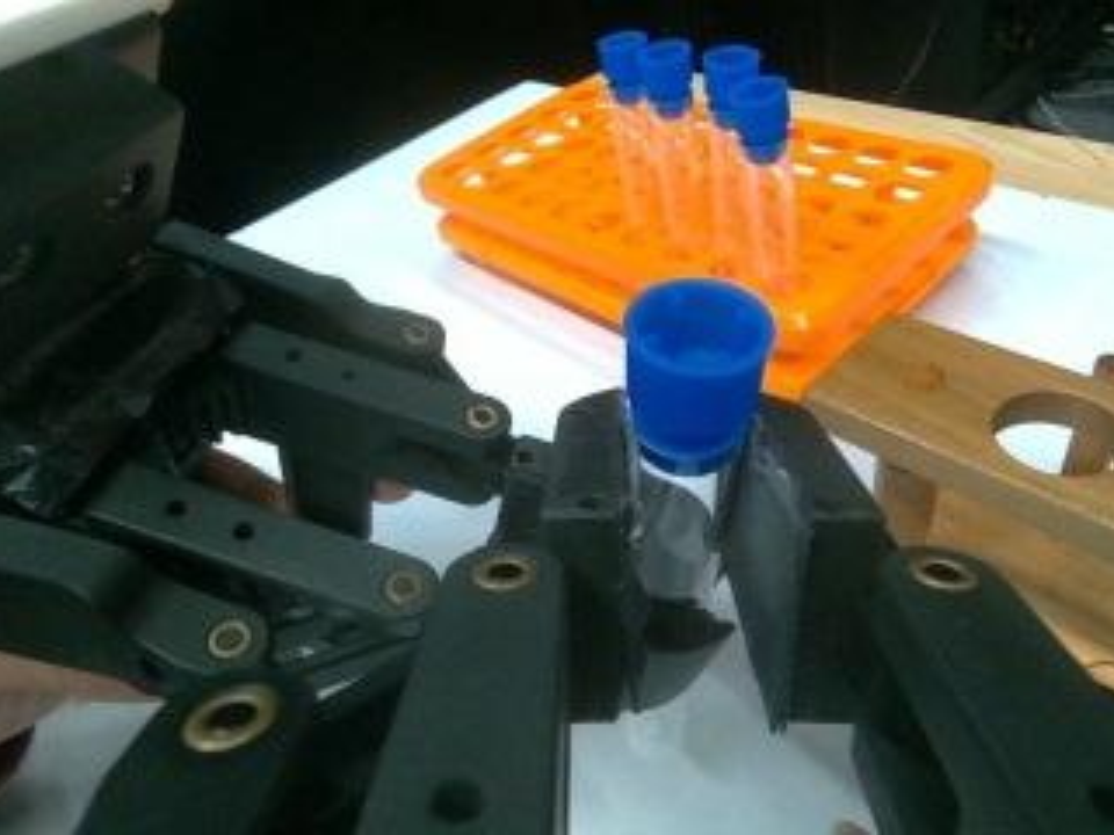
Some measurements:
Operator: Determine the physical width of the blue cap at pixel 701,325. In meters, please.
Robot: 0.012 m
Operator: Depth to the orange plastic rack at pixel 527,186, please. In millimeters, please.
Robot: 350 mm
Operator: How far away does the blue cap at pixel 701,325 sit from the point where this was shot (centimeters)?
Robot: 7.3 cm
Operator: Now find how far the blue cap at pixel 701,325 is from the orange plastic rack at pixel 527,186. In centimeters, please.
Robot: 29.7 cm
